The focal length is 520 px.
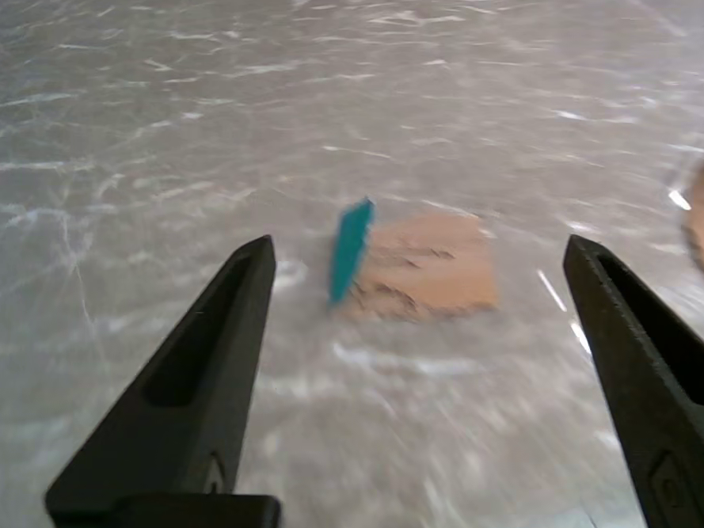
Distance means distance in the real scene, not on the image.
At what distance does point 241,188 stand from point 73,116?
0.132 meters

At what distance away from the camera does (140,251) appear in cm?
27.7

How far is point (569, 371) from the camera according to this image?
237 millimetres

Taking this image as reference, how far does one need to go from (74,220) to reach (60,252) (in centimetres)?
2.3

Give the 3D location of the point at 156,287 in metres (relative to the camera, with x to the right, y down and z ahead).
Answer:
(-0.097, 0.012, 0.263)

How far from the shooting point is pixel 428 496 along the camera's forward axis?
7.96 inches

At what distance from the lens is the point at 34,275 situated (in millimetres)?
265

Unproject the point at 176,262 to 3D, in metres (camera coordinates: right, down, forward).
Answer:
(-0.091, -0.001, 0.273)

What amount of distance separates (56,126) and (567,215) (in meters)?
0.323

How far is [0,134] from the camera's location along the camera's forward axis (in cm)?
33.3

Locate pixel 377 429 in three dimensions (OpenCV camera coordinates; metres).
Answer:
(0.011, 0.071, 0.219)

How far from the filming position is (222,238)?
283 millimetres

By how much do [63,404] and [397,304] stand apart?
0.507ft

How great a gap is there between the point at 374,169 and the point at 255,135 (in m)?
0.082

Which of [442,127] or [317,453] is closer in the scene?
[317,453]

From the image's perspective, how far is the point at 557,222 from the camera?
0.296m

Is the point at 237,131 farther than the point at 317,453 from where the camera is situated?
Yes

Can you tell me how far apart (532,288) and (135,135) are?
259 millimetres

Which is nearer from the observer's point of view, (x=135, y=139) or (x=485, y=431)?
(x=485, y=431)

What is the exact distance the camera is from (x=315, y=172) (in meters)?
0.318

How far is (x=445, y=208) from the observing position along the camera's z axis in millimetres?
301
